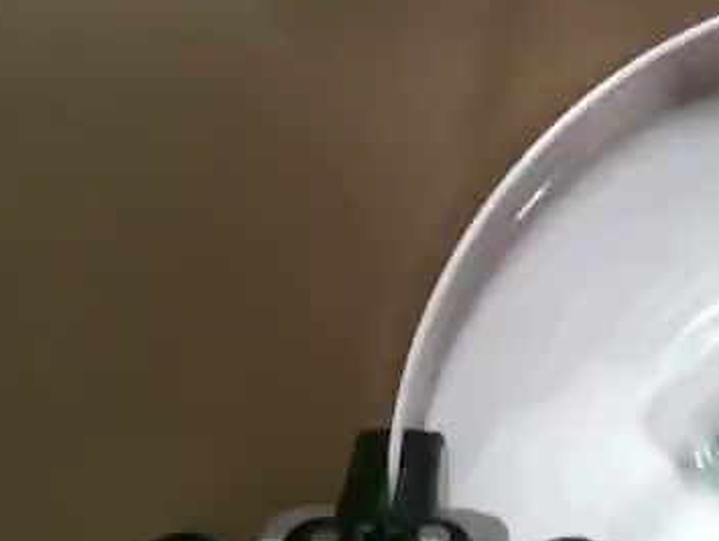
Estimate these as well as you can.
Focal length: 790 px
Query: Please report the distance between the lens and the spot at pixel (573,397).
Result: 162 millimetres
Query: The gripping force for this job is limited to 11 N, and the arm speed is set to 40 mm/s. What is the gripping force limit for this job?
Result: 11 N
Query: What's the camera depth reading for the spot at pixel (9,226)?
Result: 147 millimetres
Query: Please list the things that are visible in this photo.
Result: White round dish, black gripper fingers, brown surface
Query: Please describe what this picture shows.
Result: A robotic gripper with black fingers is positioned at the rim of a round, whitish dish above a plain brown surface.
Query: Depth reading at the pink plate at (665,271)?
Result: 157 millimetres
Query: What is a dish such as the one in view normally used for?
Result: Holding or serving food
